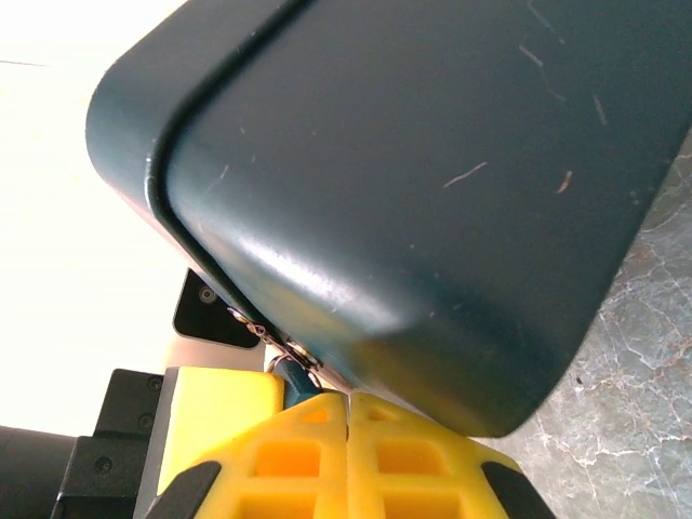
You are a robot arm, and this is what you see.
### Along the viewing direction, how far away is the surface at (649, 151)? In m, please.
Approximately 0.060 m.

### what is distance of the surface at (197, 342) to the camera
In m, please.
Approximately 0.190 m.

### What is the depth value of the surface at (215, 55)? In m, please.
Approximately 0.074 m.

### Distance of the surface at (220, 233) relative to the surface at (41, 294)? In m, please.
Approximately 0.761 m.

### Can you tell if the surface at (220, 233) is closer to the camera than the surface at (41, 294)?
Yes.

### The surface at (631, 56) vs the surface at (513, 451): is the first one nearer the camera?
Yes.

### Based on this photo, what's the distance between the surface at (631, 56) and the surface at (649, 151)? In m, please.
Approximately 0.017 m.

